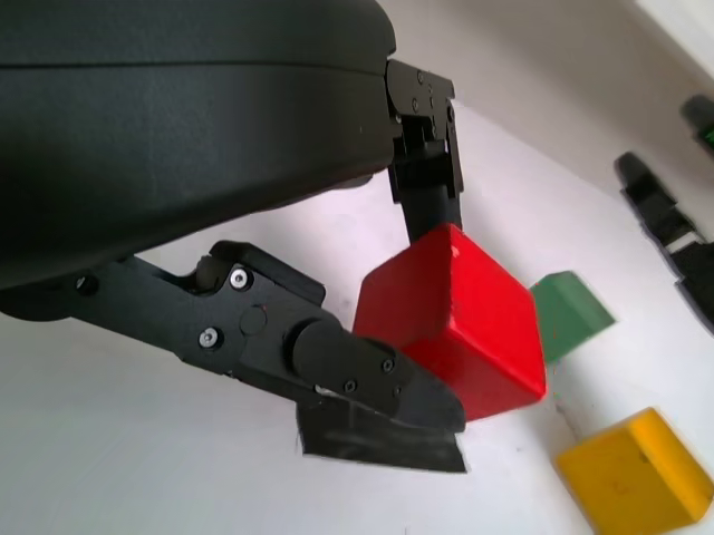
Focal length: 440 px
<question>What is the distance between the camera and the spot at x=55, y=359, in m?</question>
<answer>Depth: 0.133 m.</answer>
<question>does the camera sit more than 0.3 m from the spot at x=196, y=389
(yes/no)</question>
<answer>No</answer>
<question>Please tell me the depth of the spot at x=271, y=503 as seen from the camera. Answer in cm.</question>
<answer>Its depth is about 14.2 cm.</answer>
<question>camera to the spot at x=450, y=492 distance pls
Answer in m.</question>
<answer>0.182 m from the camera.</answer>
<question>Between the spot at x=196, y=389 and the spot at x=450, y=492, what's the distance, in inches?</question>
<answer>About 4.4 in apart.</answer>
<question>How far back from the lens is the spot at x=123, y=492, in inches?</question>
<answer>4.8 in.</answer>
